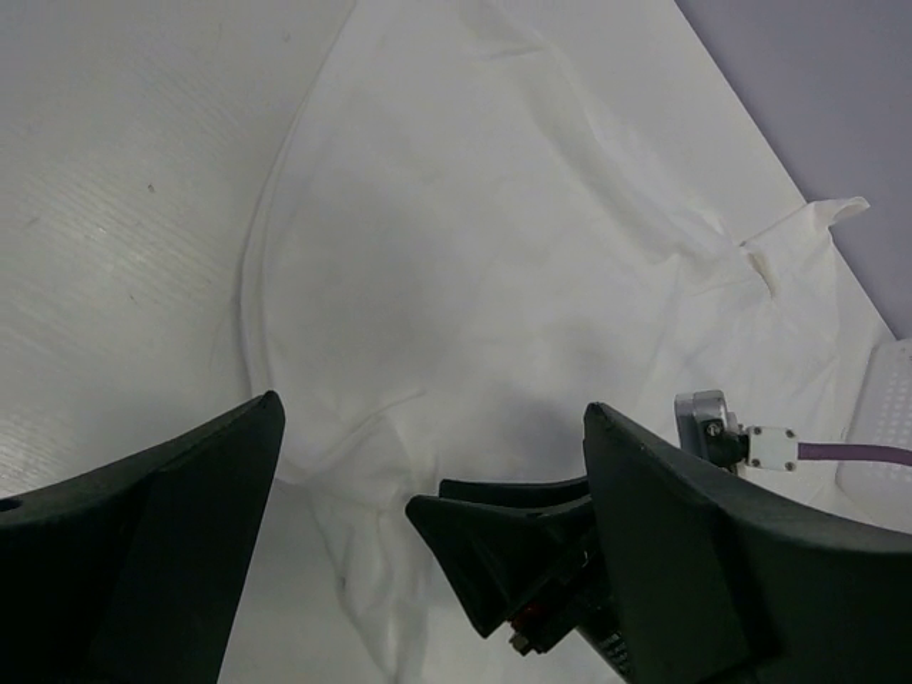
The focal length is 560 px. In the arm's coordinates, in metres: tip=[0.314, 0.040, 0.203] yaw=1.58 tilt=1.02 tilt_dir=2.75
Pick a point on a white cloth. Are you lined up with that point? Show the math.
White cloth: pixel (479, 262)
Where the gripper would land, going straight down: (264, 382)
Gap right in the image ≈ 0.140 m
Gap up in the image ≈ 0.080 m
Image right, in the arm's axes = (cos(yaw), sin(yaw)) = (cos(1.58), sin(1.58)) = (-0.009, 1.000)
Image up, in the arm's axes = (-sin(yaw), cos(yaw)) = (-1.000, -0.009)
Move = gap right × image right + gap up × image up = 0.140 × (-0.009, 1.000) + 0.080 × (-1.000, -0.009) = (-0.081, 0.139) m
Target = tip + move = (0.314, 0.040) + (-0.081, 0.139) = (0.233, 0.179) m
Distance to move = √((-0.081)² + 0.139²) = 0.161 m
Lined up (within 0.02 m)? 0.161 ≥ 0.02, so no
